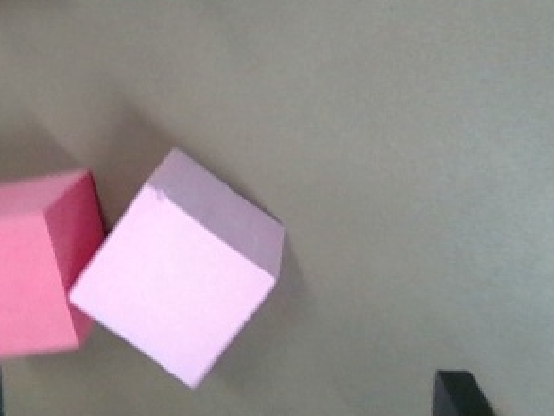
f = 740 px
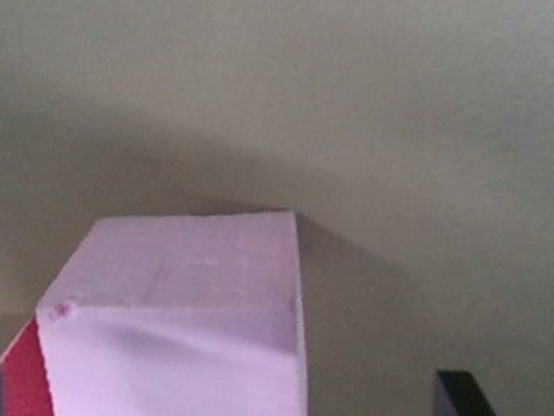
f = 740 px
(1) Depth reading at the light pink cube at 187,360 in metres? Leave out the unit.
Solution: 0.183
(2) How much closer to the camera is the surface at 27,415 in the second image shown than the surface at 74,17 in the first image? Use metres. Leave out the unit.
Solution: 0.106
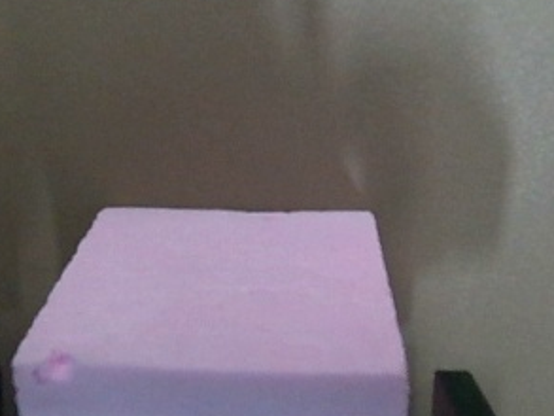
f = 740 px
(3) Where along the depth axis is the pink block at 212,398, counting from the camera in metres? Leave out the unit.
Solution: 0.113
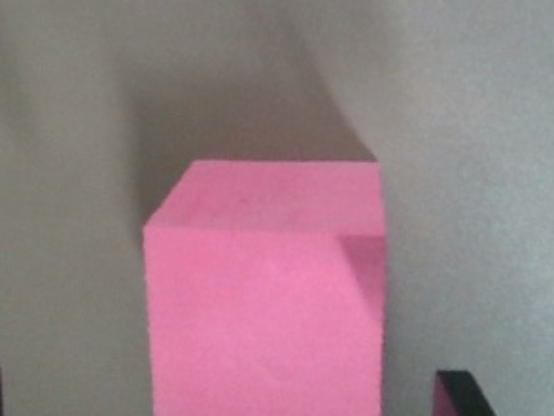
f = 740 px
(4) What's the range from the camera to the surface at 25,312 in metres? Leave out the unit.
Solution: 0.264
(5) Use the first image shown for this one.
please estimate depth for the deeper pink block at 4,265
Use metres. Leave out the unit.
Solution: 0.294
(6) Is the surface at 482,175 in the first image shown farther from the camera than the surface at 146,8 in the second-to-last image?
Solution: Yes
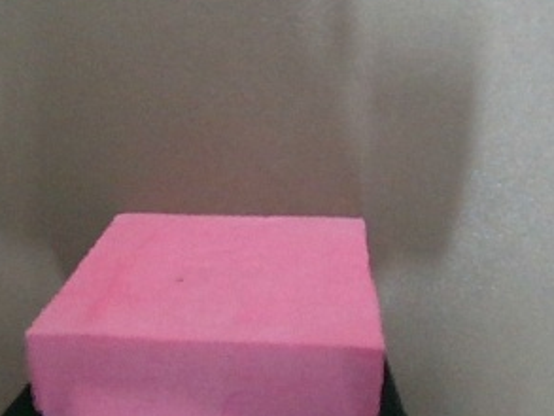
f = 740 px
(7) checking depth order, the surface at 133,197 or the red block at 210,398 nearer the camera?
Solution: red block at 210,398
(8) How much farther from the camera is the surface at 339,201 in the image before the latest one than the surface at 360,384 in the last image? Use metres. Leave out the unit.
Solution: 0.076
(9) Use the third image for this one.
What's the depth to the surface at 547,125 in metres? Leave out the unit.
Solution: 0.158
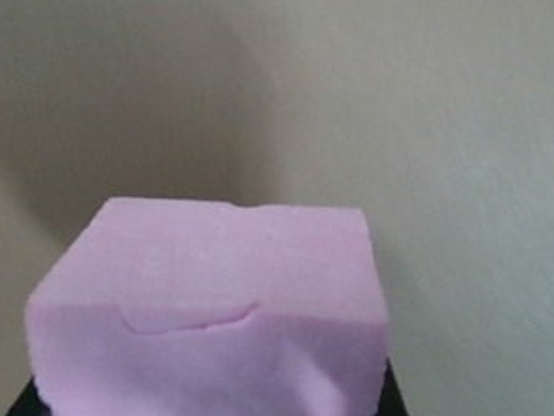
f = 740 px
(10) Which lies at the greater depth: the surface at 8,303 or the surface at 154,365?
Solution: surface at 8,303
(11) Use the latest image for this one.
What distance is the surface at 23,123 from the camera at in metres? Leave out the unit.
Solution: 0.226
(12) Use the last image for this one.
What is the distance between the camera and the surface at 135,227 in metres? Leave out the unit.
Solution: 0.159
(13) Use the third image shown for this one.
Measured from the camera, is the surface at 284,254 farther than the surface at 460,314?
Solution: No
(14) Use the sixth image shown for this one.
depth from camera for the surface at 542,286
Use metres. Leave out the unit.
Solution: 0.244
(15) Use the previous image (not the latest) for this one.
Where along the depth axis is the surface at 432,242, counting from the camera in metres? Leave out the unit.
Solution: 0.176
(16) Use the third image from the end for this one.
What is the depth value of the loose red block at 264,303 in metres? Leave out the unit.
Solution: 0.185
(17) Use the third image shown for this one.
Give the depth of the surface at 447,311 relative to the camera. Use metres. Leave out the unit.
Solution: 0.177
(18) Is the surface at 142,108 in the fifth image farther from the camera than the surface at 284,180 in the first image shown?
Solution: No
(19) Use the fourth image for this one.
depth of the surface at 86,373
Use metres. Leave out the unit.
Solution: 0.269
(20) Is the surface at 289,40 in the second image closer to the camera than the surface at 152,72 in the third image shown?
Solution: No
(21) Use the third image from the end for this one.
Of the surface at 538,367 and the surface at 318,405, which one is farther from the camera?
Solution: surface at 538,367
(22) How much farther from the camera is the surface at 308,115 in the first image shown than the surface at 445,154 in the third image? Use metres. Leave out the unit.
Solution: 0.166
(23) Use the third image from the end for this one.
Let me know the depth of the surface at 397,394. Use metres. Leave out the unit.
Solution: 0.257
